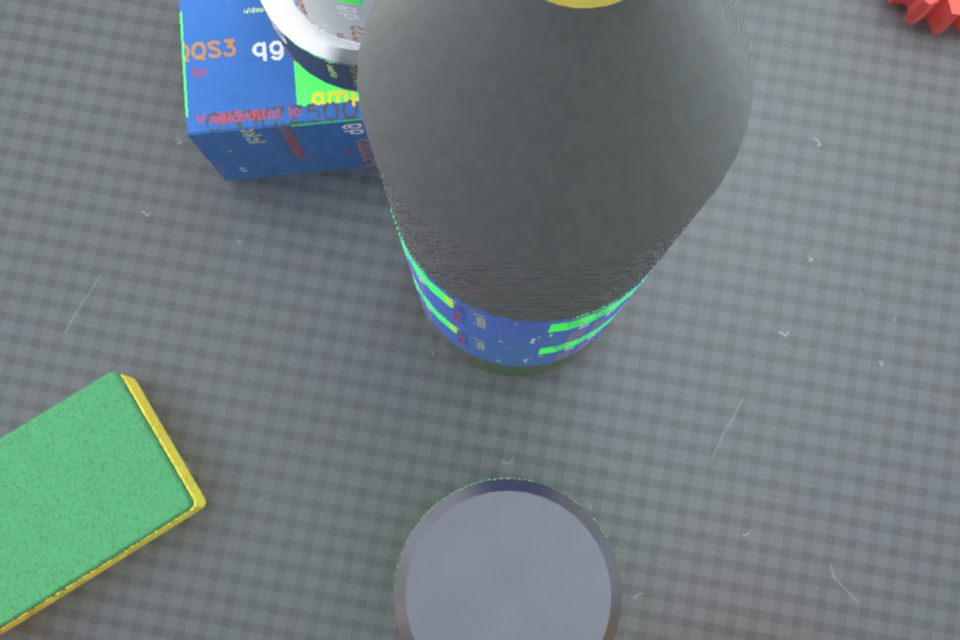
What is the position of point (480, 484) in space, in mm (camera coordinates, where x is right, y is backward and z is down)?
(0, -339, 54)

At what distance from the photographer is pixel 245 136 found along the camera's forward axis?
412 millimetres

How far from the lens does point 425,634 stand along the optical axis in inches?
12.94

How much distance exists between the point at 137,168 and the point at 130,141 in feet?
0.044

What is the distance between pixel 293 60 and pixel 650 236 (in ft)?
0.763

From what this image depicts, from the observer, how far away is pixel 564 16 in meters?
0.168

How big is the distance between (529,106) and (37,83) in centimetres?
36.2

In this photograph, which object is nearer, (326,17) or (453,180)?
(453,180)

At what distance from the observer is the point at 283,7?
374 millimetres

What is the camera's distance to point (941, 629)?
17.14 inches

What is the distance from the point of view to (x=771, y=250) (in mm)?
461

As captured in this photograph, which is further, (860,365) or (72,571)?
(860,365)

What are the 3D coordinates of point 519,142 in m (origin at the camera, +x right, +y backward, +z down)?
(0.007, -0.195, -0.034)

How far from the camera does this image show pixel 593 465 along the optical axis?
0.446m

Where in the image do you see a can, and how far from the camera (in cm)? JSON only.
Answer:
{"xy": [507, 568], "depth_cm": 33.2}

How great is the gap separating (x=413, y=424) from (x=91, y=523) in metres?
0.137

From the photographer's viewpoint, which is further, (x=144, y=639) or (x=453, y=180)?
(x=144, y=639)

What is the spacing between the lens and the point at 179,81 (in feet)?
1.552
